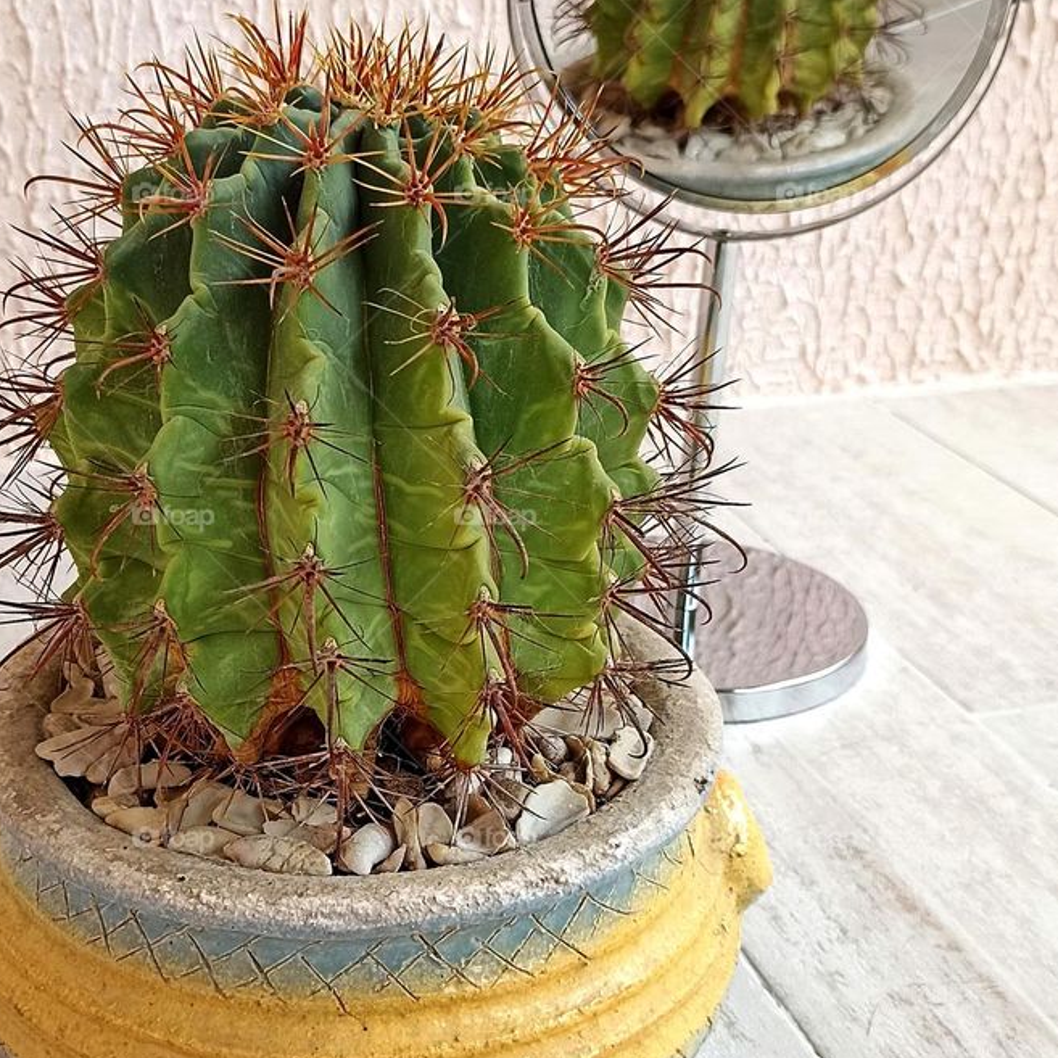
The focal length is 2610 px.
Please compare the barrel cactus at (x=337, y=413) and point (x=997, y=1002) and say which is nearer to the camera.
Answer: the barrel cactus at (x=337, y=413)
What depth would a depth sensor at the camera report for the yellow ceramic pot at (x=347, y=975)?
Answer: 0.752 m
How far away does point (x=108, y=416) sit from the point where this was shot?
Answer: 0.779 m
